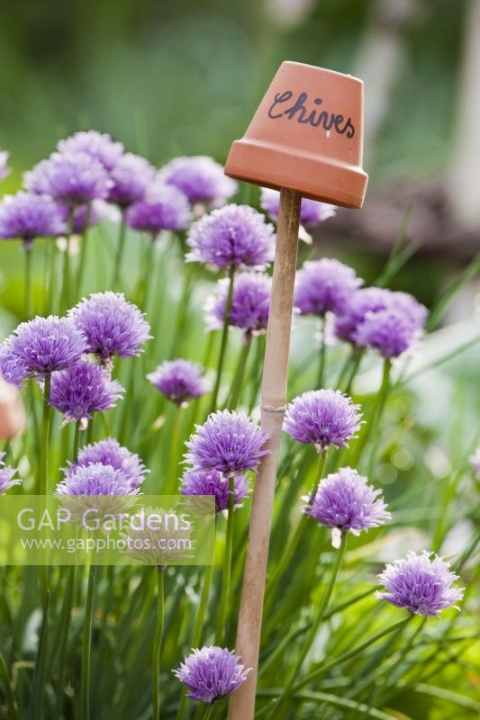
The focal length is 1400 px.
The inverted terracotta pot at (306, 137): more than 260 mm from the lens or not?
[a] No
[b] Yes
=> b
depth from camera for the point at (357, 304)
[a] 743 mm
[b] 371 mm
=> a
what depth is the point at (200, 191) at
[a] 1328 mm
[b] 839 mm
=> b
